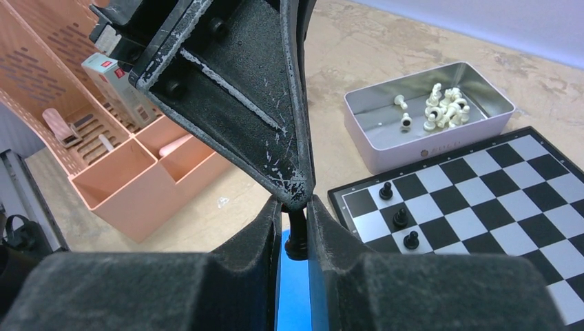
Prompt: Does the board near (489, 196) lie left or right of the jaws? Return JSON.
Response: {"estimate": "right"}

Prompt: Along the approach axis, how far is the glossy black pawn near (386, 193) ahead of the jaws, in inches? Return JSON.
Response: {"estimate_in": 4.5}

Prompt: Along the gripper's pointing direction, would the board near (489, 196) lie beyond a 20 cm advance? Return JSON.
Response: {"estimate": false}

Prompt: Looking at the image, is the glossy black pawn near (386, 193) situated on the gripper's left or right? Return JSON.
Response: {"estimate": "right"}

